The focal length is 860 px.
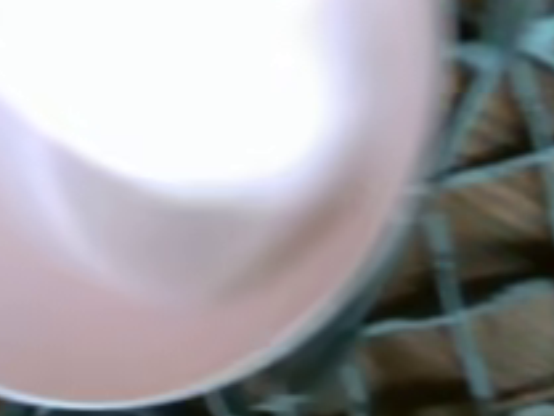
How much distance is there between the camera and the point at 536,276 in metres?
0.254

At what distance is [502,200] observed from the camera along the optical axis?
26.1cm

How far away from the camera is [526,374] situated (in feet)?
0.859

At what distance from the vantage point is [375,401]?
0.270 metres

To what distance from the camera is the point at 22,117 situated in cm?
19.3

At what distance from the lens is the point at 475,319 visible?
263 millimetres

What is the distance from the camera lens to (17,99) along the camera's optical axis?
19.2 centimetres

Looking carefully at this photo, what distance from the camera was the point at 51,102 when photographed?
195 millimetres

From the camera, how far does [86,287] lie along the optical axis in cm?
18.5

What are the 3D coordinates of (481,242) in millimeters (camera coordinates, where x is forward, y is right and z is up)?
(263, 64, -11)
